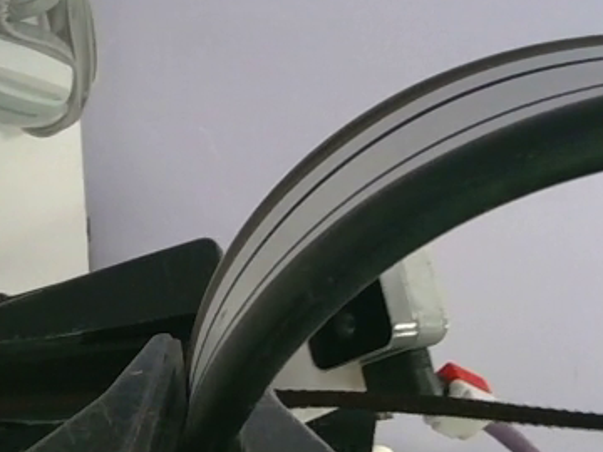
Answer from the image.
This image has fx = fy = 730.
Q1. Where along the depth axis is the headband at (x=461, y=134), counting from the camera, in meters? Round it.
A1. 0.09 m

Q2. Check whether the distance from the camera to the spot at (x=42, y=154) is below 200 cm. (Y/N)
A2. Y

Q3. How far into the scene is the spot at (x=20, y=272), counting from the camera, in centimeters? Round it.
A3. 66 cm

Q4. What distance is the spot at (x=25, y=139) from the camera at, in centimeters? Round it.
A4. 66 cm

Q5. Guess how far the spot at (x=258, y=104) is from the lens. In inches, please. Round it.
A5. 31 in

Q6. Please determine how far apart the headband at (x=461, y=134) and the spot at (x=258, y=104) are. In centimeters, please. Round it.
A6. 71 cm

